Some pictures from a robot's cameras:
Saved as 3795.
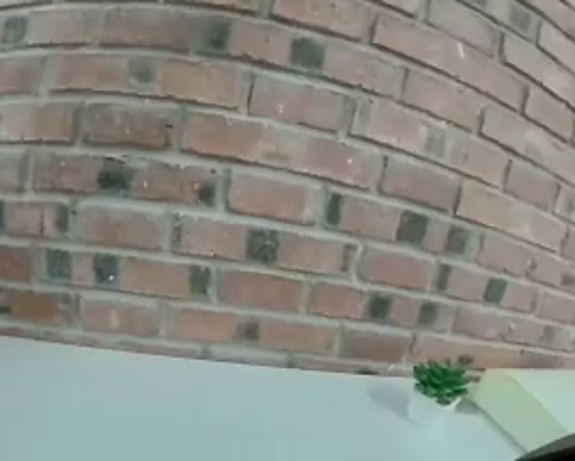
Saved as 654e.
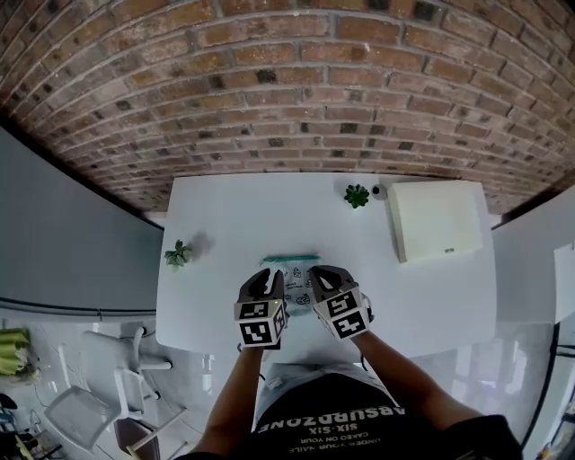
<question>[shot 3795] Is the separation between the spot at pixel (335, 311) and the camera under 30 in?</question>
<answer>Yes.</answer>
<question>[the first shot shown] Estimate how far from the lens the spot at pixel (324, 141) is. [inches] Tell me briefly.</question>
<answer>Around 16 in.</answer>
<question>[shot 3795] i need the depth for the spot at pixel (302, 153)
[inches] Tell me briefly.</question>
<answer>It's 16 in away.</answer>
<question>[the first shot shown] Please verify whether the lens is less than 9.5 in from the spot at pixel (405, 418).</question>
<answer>No.</answer>
